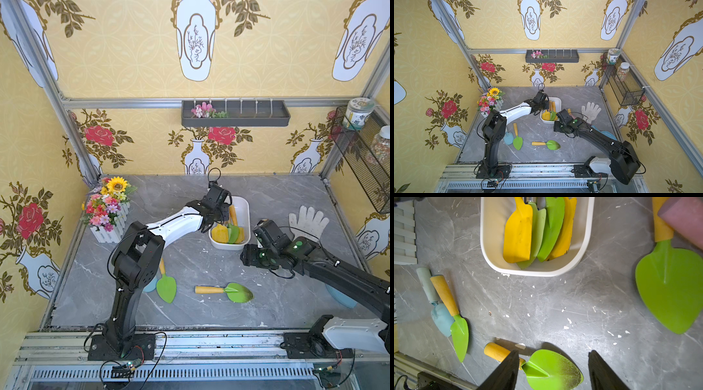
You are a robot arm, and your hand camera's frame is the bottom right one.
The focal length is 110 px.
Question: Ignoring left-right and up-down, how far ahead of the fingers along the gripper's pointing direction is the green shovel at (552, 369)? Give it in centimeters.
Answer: That'd be 5.4 cm.

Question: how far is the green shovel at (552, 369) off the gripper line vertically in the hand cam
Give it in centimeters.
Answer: A correction of 11.0 cm down.

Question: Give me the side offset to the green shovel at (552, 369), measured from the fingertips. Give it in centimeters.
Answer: I'd say 0.4 cm right.

